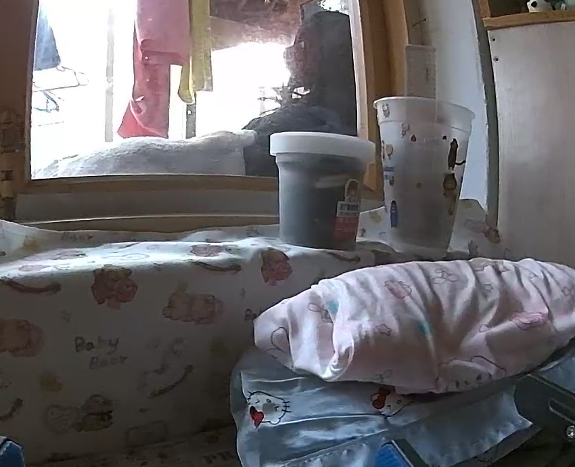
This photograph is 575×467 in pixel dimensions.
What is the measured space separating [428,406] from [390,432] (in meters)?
0.030

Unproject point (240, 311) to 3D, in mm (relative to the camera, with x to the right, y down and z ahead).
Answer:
(-35, 59, 310)

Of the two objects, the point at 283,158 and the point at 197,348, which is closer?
the point at 197,348

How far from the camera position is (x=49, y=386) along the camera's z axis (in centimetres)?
22.5

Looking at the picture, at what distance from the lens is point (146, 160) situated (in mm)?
553

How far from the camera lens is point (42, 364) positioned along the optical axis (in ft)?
0.727

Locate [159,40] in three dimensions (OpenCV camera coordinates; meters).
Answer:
(-0.248, -0.432, 0.809)

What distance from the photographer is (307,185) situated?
0.387 meters

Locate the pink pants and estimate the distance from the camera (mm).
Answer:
(442, 322), 250 mm

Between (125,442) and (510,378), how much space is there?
27.9cm

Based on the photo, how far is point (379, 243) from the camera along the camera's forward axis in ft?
1.400

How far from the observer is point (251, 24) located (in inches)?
54.61

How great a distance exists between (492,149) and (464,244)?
15.7 cm

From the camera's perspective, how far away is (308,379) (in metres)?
0.251

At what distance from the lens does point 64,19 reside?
0.878 metres

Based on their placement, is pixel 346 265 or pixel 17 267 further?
pixel 346 265

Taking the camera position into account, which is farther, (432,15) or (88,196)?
(432,15)

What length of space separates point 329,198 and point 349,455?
232mm
